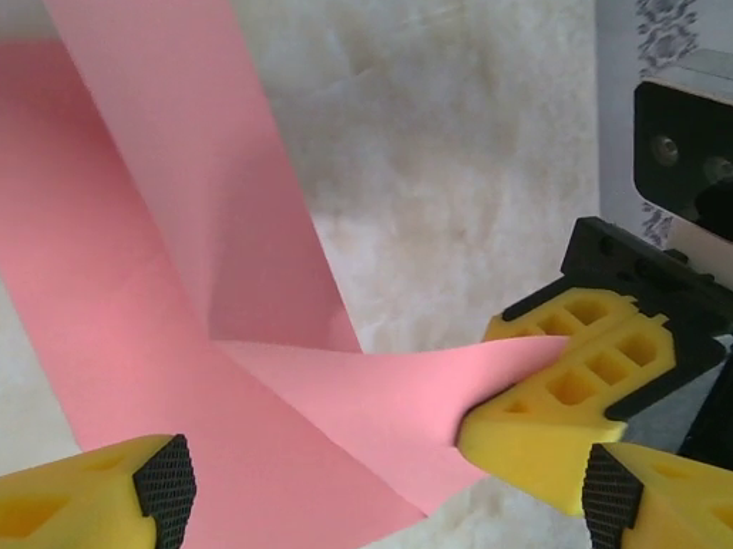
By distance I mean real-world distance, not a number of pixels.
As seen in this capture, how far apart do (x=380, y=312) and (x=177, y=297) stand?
129 mm

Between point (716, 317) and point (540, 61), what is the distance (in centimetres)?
42.4

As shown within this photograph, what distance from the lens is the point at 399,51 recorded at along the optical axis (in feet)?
1.06

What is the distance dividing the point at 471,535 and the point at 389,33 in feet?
1.11

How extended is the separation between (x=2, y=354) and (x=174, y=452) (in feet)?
0.33

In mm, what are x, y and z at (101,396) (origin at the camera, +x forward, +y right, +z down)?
(182, -85, 39)

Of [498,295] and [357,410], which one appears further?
[498,295]

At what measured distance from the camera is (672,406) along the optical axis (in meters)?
0.14

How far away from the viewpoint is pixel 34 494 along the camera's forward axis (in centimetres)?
7.3

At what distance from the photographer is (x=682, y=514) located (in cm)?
6.6

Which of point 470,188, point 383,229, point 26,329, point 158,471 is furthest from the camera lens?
point 470,188

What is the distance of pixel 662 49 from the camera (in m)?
0.71

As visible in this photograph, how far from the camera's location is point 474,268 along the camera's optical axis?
15.80 inches

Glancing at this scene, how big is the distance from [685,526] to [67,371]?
0.554 ft

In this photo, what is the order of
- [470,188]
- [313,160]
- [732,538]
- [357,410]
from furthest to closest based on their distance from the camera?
[470,188] → [313,160] → [357,410] → [732,538]

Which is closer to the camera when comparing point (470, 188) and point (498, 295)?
point (470, 188)

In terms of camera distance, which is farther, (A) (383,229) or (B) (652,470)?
(A) (383,229)

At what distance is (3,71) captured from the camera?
15.8 cm

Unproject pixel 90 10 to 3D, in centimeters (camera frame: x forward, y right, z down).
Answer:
(17.6, -8.7, -8.3)

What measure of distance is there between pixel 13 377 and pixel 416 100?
0.844 feet

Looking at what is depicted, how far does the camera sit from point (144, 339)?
0.636 ft

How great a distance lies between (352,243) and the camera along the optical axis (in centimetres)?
28.7

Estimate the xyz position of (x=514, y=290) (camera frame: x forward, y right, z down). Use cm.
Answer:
(46.2, 12.3, 1.4)
